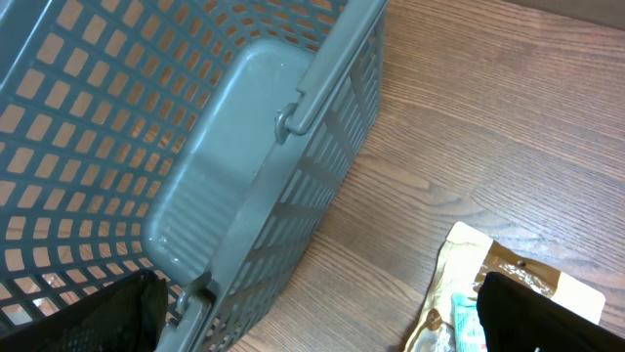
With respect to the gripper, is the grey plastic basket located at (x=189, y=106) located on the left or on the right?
left
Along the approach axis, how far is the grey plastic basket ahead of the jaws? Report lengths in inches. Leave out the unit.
14.3
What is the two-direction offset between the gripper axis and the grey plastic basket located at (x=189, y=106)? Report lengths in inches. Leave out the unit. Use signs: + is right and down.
(-6.7, 1.3)
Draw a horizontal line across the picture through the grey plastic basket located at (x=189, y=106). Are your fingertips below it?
yes
